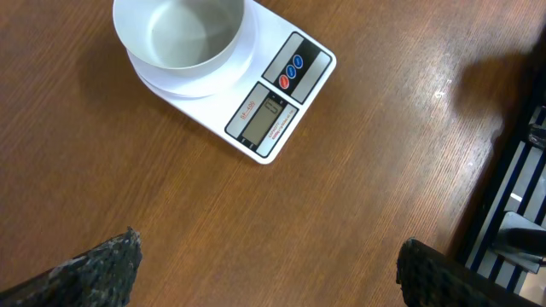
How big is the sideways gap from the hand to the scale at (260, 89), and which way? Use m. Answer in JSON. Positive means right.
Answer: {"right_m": -0.014}
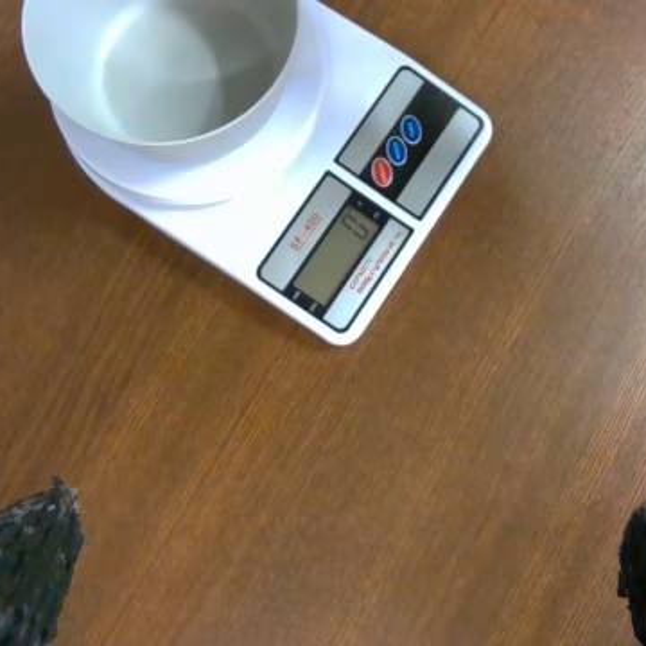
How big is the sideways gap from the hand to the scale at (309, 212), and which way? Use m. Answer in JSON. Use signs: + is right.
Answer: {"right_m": -0.026}
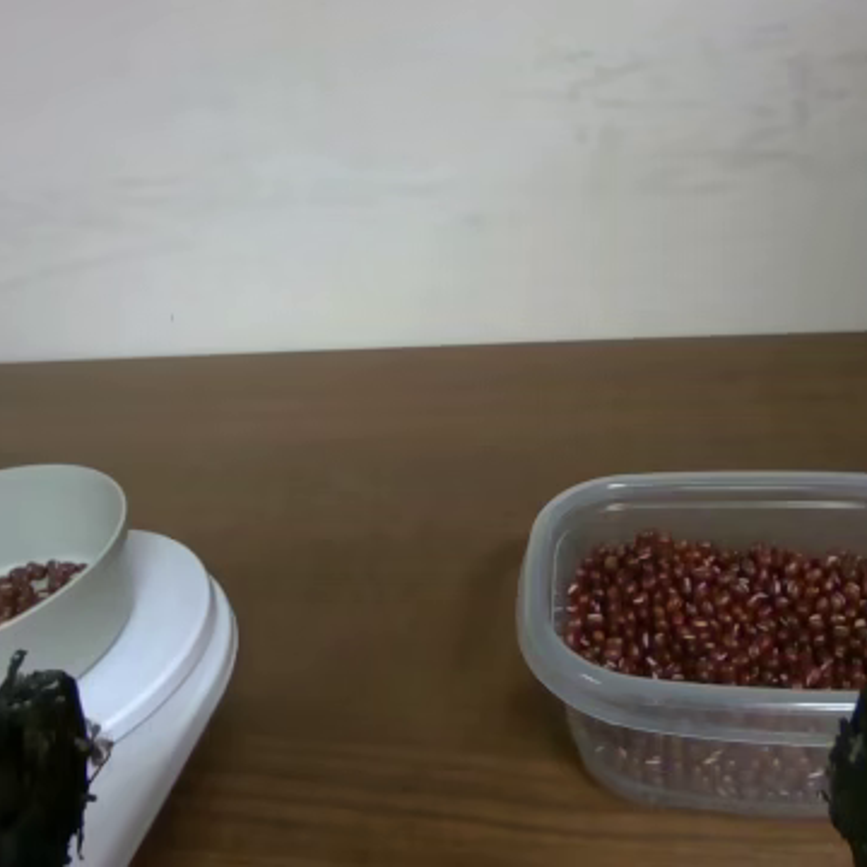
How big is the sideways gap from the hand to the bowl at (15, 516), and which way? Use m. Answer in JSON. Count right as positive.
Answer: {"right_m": -0.203}
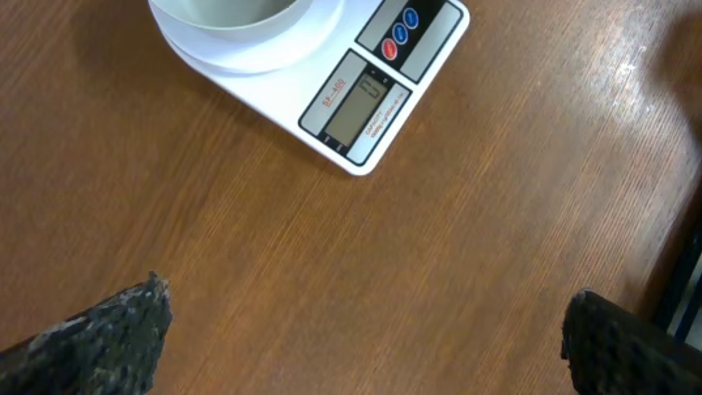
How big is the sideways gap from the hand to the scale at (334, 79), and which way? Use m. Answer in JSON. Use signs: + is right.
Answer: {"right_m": -0.028}
